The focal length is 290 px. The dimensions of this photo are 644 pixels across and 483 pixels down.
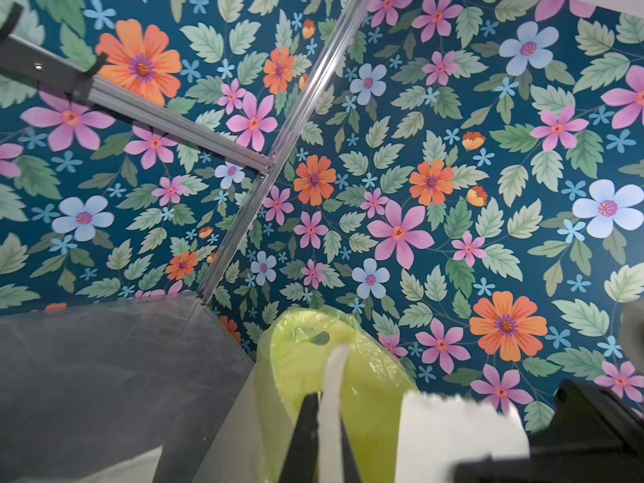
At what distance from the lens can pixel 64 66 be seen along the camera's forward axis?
358mm

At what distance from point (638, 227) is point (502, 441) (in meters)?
0.52

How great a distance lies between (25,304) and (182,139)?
39.1 centimetres

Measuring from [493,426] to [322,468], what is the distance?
135 millimetres

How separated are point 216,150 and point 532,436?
2.026 ft

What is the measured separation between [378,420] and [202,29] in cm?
58.8

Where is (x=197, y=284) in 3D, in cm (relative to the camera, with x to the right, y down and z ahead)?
(-35.7, 11.6, 82.3)

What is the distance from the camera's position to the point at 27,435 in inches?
14.76

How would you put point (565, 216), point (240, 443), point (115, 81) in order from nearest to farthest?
1. point (240, 443)
2. point (115, 81)
3. point (565, 216)

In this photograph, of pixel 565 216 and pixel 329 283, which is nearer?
pixel 565 216

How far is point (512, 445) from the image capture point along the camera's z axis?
145mm

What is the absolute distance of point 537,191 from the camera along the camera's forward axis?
0.51 m

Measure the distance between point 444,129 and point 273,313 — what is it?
1.876 feet

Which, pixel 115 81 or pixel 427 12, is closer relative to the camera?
pixel 115 81

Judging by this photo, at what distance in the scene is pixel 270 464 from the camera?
0.860 ft

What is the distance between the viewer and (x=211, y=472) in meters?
0.35

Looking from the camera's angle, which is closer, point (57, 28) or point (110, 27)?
point (57, 28)

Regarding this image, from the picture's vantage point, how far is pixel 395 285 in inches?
24.36

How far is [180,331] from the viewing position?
66.7 centimetres

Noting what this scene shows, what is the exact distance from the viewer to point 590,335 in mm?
469

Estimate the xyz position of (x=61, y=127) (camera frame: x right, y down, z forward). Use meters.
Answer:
(-0.376, -0.154, 0.419)

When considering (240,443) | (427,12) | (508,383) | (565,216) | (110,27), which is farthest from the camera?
(427,12)

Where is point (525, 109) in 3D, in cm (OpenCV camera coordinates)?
(36.9, -22.3, 51.7)
